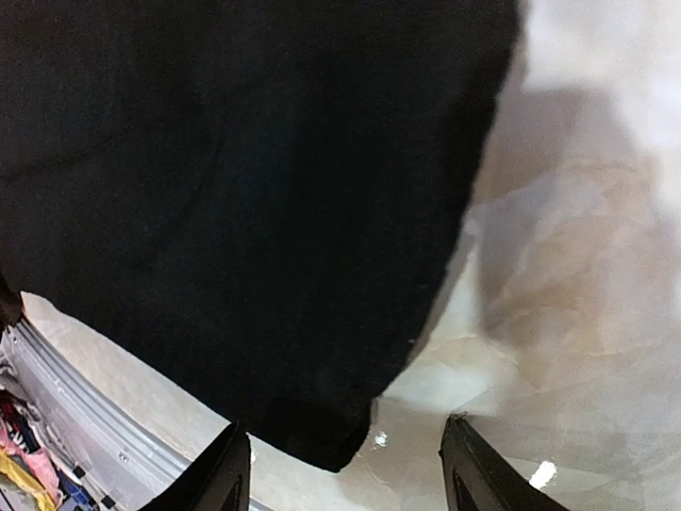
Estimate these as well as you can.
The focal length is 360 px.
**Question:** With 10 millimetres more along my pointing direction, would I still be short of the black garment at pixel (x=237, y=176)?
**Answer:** yes

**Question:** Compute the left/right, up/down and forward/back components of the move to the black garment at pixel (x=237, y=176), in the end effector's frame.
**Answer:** left by 3 centimetres; up by 7 centimetres; forward by 3 centimetres

